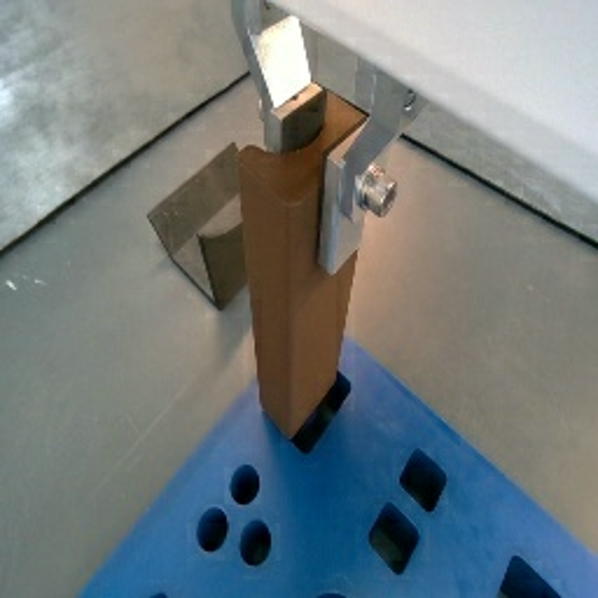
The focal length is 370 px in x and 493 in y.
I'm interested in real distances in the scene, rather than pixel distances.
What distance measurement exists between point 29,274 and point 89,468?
201 millimetres

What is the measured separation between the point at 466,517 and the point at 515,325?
174mm

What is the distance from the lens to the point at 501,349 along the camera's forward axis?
0.32m

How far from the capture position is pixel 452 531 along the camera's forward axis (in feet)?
0.69

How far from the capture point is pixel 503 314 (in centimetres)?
33.6

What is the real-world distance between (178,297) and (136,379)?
2.88 inches

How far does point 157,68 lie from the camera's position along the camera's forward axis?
0.49m

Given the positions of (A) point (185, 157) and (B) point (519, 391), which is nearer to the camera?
(B) point (519, 391)

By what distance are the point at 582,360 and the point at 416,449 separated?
189 millimetres

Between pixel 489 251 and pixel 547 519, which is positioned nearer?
pixel 547 519

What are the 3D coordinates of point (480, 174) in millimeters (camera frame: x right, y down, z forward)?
(218, -111, 421)

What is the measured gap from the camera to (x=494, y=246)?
375mm

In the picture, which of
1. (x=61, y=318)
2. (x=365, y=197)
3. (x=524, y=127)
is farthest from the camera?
(x=61, y=318)

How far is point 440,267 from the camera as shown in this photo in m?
0.37

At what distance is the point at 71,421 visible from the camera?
1.012 ft

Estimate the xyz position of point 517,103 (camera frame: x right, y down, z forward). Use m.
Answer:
(0.038, -0.025, 0.062)

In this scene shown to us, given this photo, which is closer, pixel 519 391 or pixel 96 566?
pixel 96 566

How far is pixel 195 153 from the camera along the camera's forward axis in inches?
18.86

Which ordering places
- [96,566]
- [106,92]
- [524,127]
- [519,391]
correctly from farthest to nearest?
[106,92]
[519,391]
[96,566]
[524,127]

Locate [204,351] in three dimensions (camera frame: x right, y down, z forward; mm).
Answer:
(-80, 34, 334)

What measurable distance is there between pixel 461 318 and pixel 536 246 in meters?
0.12

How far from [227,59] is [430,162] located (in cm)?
32.2

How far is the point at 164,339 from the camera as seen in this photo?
34.2 cm
